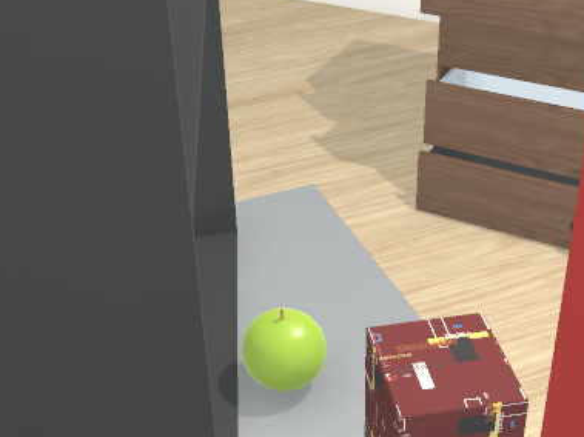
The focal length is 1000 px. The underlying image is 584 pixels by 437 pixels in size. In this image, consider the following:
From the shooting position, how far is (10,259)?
40.9 cm

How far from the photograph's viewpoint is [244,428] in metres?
0.731

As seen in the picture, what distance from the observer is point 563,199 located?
2096 mm

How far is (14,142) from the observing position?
0.379 m

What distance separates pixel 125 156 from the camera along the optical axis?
385 mm

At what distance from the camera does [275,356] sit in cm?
72.7
